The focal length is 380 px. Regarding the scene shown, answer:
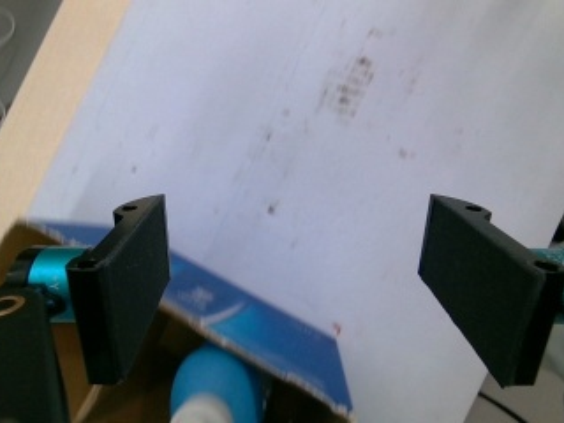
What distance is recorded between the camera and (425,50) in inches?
15.69

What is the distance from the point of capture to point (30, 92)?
427 millimetres

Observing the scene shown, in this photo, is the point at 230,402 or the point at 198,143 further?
the point at 198,143

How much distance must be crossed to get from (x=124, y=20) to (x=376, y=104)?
0.292 m

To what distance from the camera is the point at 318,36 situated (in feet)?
1.328

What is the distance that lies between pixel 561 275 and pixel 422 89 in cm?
36.5

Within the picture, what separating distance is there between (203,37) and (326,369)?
1.151 ft

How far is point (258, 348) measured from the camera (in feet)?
0.796

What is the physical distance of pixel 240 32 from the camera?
40.9 centimetres

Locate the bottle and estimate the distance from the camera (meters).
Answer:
(215, 388), 0.240 meters

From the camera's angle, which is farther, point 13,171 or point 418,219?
point 13,171

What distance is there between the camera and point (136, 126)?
40.9 cm

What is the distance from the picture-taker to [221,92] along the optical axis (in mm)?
406

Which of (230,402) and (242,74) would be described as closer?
(230,402)

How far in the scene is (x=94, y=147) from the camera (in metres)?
0.410

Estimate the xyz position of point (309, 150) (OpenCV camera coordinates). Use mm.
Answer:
(28, -63, 398)

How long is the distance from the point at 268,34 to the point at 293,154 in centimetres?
13.3

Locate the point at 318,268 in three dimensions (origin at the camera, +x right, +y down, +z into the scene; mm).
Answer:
(36, 58, 390)
